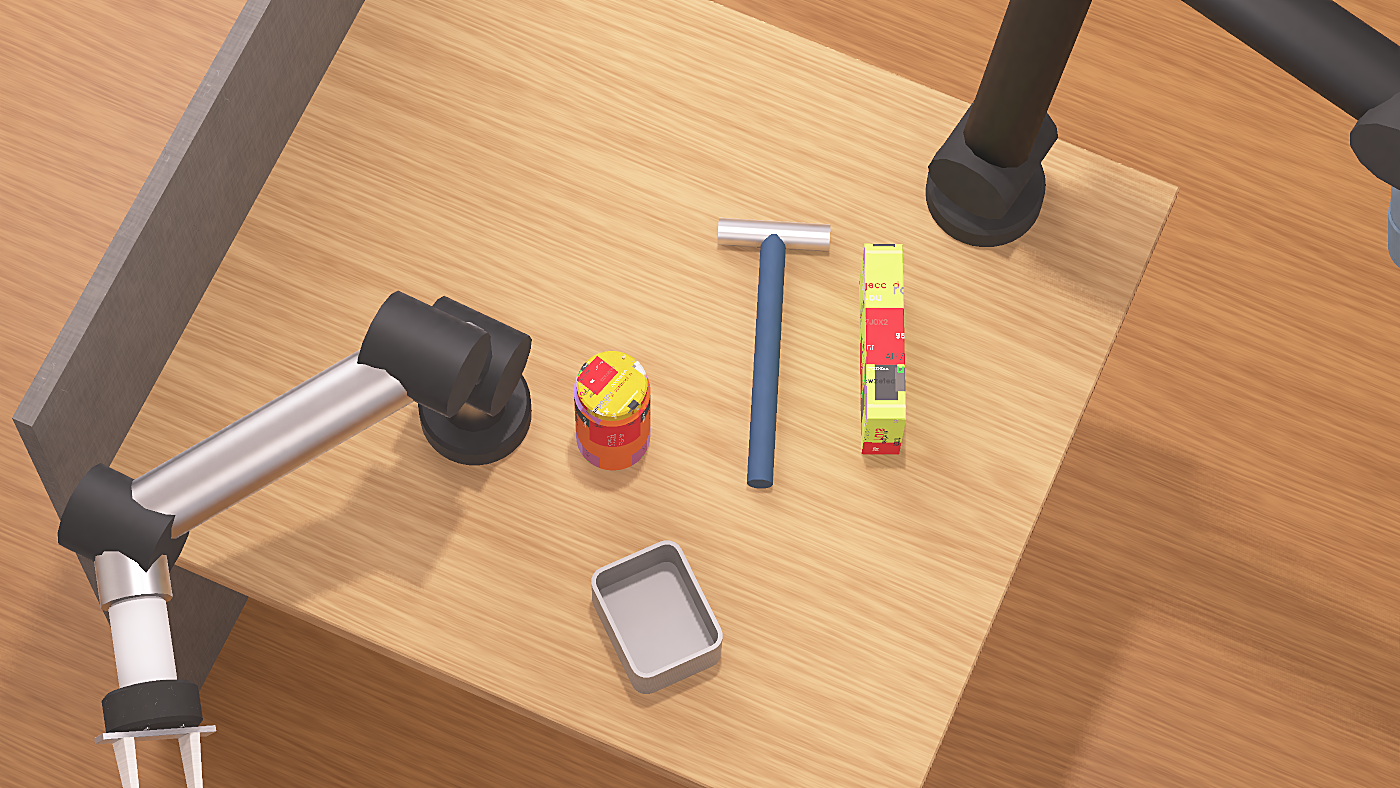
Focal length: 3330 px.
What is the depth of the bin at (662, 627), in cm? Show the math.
Actual span ≈ 12.8 cm
Edges: (628, 556), (686, 677)
Span in pixels = √((686 − 628)² + (677 − 556)²) = 134 px
Distance = focal length × actual span / span in pixels = 3330 × 12.8 / 134 = 318.1 cm
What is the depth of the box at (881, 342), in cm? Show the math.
Actual span ≈ 20.0 cm
Edges: (880, 244), (883, 453)
Span in pixels = √((883 − 880)² + (453 − 244)²) = 209 px
Distance = focal length × actual span / span in pixels = 3330 × 20.0 / 209 = 318.7 cm
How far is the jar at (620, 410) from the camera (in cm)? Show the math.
Actual span ≈ 7.0 cm
Edges: (575, 410), (650, 410)
Span in pixels = 650 − 575 = 75 px
Distance = focal length × actual span / span in pixels = 3330 × 7.0 / 75 = 310.8 cm
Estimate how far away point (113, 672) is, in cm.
386.6
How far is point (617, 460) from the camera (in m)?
3.174
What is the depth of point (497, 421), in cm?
318.2
